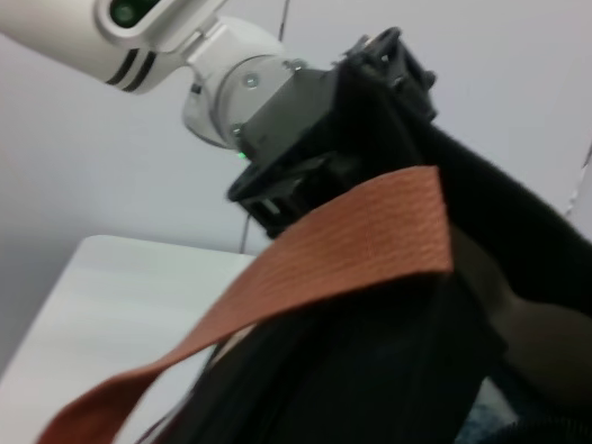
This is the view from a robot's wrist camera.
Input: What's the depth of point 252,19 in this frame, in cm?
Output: 73 centimetres
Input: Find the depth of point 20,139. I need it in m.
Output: 0.76 metres
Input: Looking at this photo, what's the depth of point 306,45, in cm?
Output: 74 centimetres
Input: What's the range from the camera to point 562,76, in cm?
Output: 79 centimetres
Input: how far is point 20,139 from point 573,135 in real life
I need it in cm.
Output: 63 centimetres
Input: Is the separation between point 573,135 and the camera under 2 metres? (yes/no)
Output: Yes
